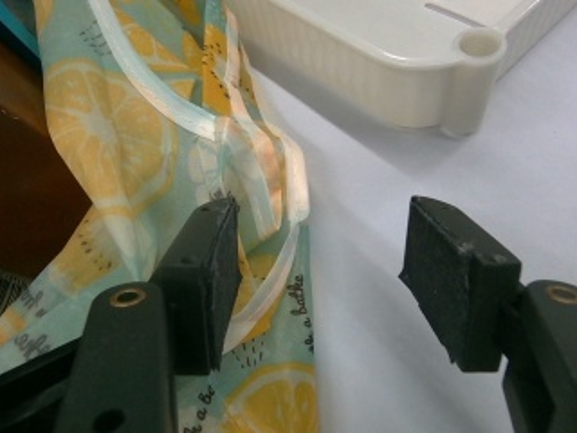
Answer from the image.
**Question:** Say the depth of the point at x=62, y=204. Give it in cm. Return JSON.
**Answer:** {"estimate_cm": 12.9}

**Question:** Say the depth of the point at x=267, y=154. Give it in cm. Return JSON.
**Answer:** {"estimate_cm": 11.7}

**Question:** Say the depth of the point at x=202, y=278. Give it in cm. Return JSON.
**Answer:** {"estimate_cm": 7.3}

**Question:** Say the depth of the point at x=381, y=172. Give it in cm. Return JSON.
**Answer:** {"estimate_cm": 15.6}

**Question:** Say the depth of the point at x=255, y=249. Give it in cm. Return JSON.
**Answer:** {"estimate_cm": 12.9}

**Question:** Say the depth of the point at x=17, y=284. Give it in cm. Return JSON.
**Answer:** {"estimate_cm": 14.4}

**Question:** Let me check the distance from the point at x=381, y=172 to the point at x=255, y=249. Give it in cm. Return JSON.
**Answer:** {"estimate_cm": 6.2}

